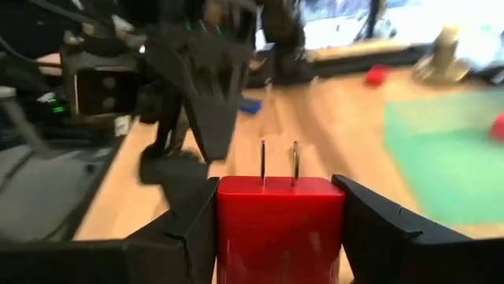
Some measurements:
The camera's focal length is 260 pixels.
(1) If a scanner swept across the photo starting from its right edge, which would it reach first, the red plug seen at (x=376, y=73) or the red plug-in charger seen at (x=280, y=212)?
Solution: the red plug
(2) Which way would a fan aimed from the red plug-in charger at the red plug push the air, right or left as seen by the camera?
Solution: right
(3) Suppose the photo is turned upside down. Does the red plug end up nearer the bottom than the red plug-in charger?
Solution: yes
